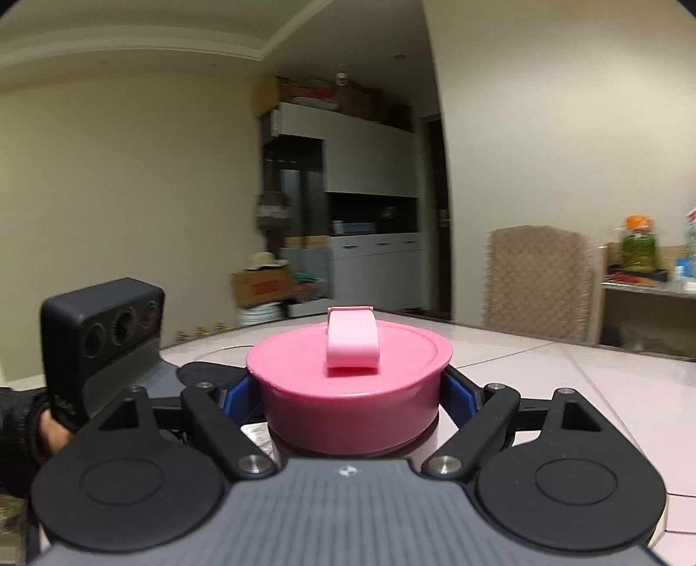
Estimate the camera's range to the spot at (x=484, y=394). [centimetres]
10.3cm
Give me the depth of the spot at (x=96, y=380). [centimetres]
11.7cm
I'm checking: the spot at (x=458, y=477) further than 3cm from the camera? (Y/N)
Y
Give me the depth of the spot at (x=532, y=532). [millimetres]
32mm
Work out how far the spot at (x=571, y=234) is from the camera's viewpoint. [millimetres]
927mm
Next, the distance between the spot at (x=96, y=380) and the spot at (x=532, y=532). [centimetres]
17.2cm
